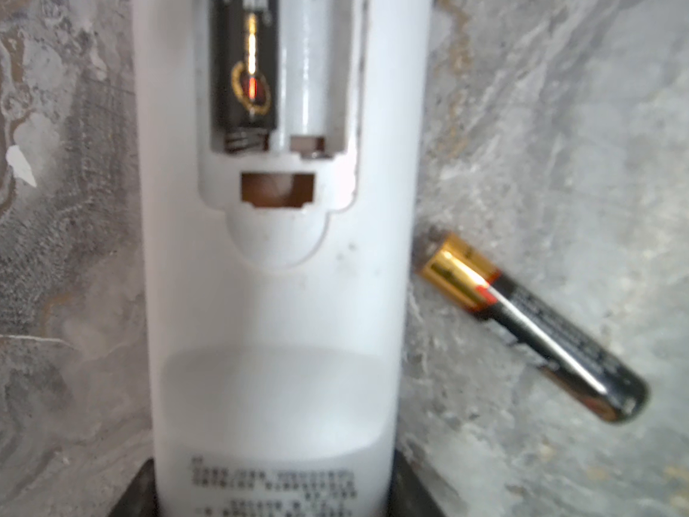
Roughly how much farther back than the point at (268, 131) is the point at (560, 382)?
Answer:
0.8 in
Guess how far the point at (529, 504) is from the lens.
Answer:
3.9 in
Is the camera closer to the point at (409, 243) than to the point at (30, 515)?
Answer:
yep
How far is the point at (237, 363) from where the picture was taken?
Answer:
2.7 in
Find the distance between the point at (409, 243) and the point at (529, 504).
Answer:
2.5 in
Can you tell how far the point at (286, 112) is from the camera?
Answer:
2.5 in
